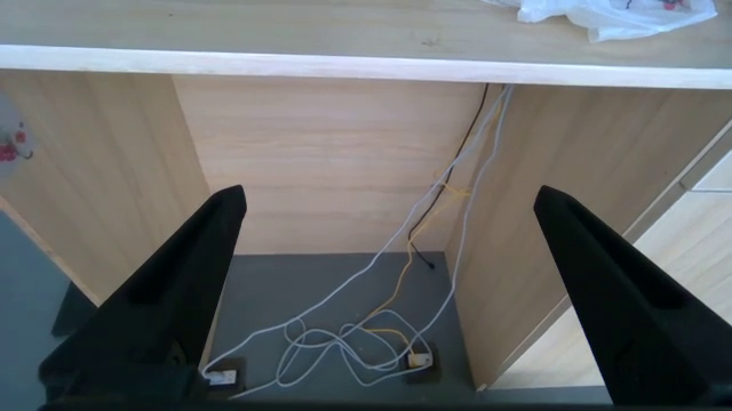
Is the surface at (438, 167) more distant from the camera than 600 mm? yes
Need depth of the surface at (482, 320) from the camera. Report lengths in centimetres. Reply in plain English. From the lens, the surface at (482, 320) is about 106.2 cm away.
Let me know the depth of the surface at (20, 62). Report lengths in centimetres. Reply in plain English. The camera sees the surface at (20, 62) at a depth of 27.7 cm.
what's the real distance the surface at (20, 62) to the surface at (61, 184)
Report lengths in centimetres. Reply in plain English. The 3D distance between the surface at (20, 62) and the surface at (61, 184) comes to 28.6 cm.
